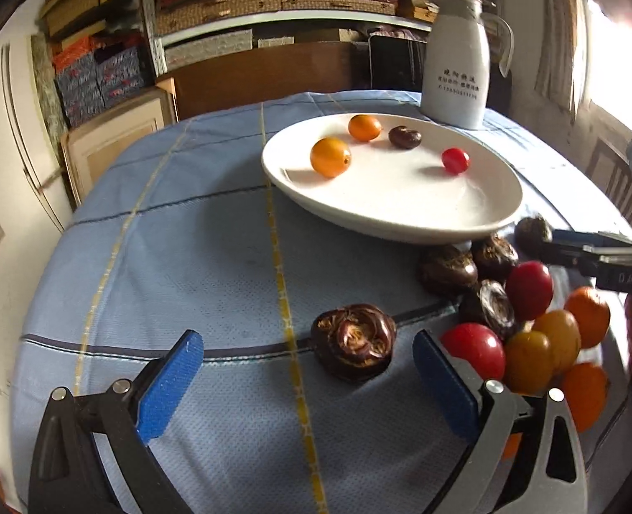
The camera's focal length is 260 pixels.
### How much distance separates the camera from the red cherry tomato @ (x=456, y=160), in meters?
It's roughly 0.230 m from the lens.

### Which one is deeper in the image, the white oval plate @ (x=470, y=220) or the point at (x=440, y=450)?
The white oval plate @ (x=470, y=220) is the more distant one.

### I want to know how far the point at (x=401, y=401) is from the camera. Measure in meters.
I'd say 0.109 m.

